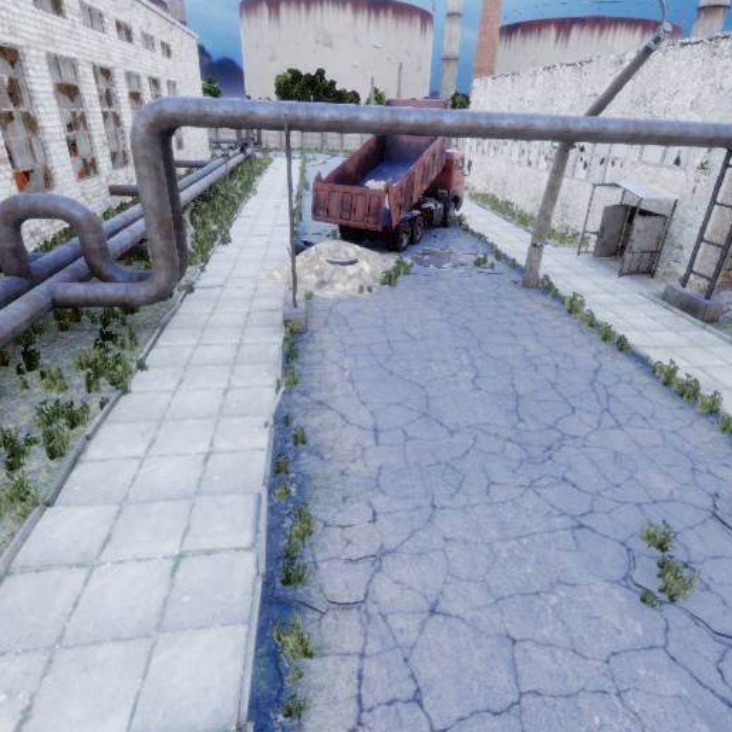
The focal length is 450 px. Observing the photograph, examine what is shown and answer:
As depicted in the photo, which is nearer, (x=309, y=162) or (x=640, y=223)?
(x=640, y=223)

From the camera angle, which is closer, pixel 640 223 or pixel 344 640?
pixel 344 640

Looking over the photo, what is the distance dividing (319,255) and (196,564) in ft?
37.5

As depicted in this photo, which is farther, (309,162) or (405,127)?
(309,162)

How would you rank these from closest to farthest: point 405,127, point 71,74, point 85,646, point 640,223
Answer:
point 85,646, point 405,127, point 640,223, point 71,74

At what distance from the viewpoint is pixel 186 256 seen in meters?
11.8

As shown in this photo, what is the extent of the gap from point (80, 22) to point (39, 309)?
63.8 feet

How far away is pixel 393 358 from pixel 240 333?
405 centimetres

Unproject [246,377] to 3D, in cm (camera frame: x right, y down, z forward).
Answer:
(-255, 20, 999)

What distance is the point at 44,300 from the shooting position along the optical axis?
34.5 ft

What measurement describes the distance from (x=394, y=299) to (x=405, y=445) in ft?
23.1

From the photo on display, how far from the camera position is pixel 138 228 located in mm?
16263

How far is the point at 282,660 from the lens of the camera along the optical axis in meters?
5.08

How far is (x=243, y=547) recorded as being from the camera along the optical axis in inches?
247

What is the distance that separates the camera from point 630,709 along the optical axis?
4673 mm

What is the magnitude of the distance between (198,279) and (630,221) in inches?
957

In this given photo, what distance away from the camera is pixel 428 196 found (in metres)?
22.2

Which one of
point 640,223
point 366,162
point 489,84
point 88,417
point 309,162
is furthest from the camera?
point 309,162

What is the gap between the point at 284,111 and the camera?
9401mm

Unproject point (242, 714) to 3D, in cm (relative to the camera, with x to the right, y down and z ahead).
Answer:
(-114, 322, 454)

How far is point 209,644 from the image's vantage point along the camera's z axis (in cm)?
518

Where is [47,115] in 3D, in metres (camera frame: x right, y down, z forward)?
(-12.92, -10.26, 18.42)

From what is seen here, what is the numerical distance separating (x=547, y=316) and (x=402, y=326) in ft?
14.9
